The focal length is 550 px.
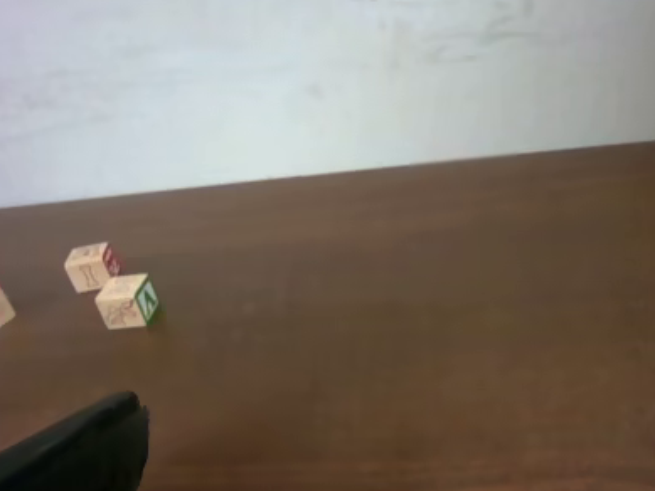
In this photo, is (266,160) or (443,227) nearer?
(443,227)

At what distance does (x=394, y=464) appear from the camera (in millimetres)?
290

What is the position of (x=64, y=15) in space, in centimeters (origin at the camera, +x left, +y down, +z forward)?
(26.3, -23.4, 58.3)

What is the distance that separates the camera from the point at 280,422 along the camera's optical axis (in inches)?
13.04

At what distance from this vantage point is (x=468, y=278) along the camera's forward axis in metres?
0.42

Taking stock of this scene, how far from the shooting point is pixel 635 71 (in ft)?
1.78

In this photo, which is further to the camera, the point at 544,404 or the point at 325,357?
the point at 325,357

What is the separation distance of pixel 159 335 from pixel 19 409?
0.307ft

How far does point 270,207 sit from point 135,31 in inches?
8.94

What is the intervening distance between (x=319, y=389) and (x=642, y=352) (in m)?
0.20

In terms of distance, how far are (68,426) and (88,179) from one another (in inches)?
25.67

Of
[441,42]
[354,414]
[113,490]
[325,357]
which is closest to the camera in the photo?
[113,490]

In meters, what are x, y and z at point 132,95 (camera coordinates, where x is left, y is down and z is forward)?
(0.209, -0.164, 0.620)

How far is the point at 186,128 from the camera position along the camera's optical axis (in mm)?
635

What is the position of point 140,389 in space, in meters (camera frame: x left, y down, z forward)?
(0.120, 0.094, 0.381)

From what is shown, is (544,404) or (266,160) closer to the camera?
(544,404)

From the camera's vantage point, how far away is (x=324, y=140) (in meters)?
0.62

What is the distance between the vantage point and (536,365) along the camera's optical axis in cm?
32.7

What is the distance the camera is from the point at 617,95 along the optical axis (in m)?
0.56

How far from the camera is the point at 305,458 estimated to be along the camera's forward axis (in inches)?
12.05

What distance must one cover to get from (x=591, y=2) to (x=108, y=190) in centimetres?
58.1

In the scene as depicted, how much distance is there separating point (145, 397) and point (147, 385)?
1.1 cm

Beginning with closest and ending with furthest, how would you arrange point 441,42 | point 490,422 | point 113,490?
1. point 113,490
2. point 490,422
3. point 441,42
